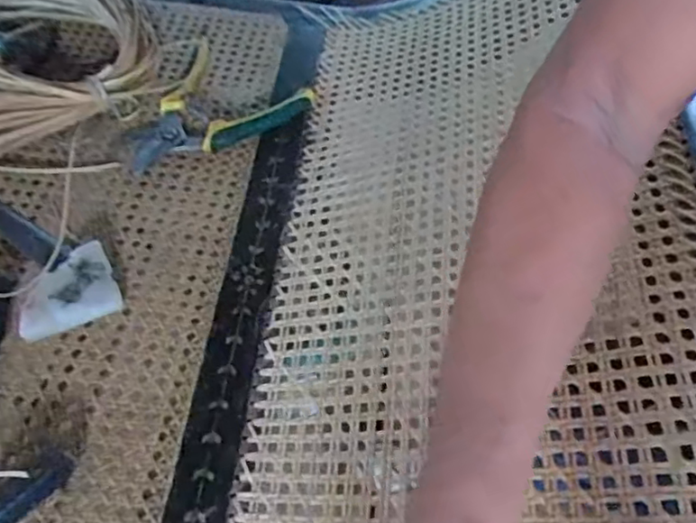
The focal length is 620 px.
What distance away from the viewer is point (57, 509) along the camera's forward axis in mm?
392

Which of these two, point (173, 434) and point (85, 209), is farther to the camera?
point (85, 209)

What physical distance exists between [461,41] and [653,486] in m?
0.420

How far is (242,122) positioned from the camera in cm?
56.8

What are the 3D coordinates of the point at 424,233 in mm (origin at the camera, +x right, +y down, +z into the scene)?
(57, -21, 463)

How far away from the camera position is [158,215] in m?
0.528

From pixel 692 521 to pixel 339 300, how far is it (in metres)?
0.256

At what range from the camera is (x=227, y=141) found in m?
0.563

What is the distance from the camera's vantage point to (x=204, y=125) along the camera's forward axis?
57.5 centimetres

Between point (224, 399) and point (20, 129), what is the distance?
12.28 inches

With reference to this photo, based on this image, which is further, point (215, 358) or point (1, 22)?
point (1, 22)

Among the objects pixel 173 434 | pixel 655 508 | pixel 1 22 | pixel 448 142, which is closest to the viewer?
pixel 655 508

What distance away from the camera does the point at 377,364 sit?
16.46 inches

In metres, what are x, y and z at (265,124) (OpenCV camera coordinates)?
(-0.076, -0.126, 0.574)

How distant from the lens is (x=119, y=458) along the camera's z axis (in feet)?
1.352

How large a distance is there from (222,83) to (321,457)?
38.9 centimetres

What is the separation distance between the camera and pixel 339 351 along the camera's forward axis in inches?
17.17

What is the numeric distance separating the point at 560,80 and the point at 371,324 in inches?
8.00

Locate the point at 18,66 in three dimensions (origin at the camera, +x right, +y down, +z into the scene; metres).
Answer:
(-0.325, -0.192, 0.614)

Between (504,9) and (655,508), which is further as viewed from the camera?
(504,9)

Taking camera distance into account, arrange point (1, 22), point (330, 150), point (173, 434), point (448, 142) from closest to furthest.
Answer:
point (173, 434) < point (448, 142) < point (330, 150) < point (1, 22)

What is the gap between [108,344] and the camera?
45.7 centimetres

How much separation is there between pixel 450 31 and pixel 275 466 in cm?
43.3
